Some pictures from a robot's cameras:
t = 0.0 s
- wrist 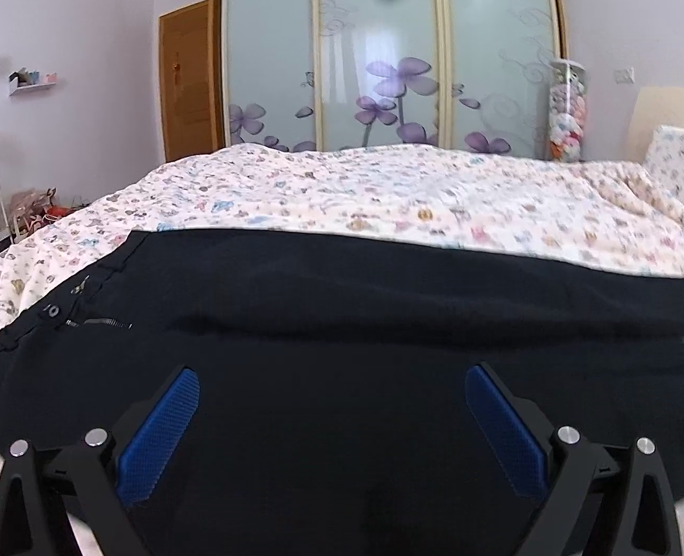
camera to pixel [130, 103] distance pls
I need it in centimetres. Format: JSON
{"estimate_cm": 220.9}
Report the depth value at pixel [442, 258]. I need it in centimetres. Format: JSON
{"estimate_cm": 35.7}
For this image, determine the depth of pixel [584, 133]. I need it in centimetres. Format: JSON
{"estimate_cm": 145.7}
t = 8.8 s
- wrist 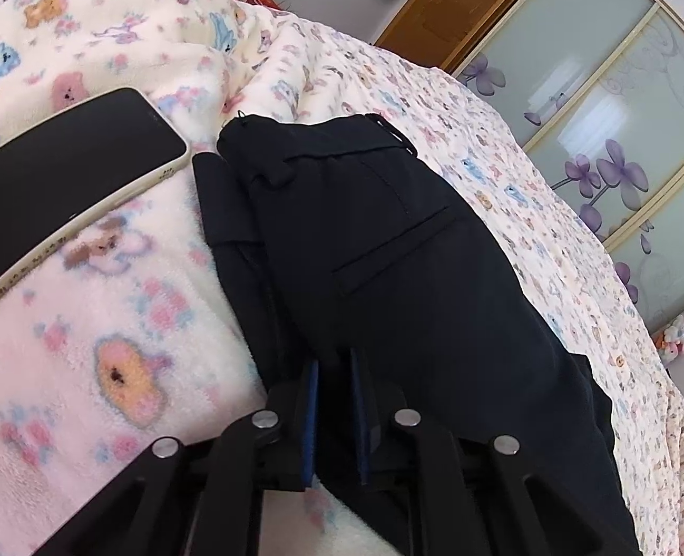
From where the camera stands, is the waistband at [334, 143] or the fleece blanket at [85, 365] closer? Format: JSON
{"estimate": "fleece blanket"}
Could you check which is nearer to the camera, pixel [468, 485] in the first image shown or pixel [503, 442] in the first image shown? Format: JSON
{"estimate": "pixel [503, 442] in the first image shown"}
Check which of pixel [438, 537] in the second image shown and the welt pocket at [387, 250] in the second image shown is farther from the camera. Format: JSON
{"estimate": "welt pocket at [387, 250] in the second image shown"}
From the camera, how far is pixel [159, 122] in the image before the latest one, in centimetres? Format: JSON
{"estimate_cm": 268.6}
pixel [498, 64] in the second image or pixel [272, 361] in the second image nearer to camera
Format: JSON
{"estimate": "pixel [272, 361] in the second image"}
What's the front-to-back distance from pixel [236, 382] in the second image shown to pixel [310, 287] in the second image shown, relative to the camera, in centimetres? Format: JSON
{"estimate_cm": 2.9}
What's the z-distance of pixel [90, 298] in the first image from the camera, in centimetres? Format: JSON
{"estimate_cm": 30.3}
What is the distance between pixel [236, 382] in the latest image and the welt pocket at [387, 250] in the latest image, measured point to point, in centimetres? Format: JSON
{"estimate_cm": 9.7}
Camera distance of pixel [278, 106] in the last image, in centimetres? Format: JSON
{"estimate_cm": 21.1}
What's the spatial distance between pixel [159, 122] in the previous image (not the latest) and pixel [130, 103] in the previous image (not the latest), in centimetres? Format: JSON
{"estimate_cm": 48.3}
